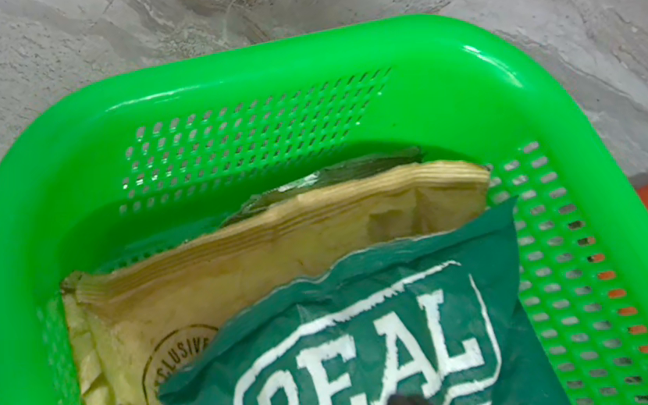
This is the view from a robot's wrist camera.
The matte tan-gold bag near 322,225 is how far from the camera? Approximately 25.3 cm
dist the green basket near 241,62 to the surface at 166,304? Approximately 9.3 cm
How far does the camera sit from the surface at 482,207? Approximately 29.4 cm
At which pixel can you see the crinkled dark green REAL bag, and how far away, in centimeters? 361,369, 22.5 cm
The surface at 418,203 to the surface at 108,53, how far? Approximately 18.2 cm
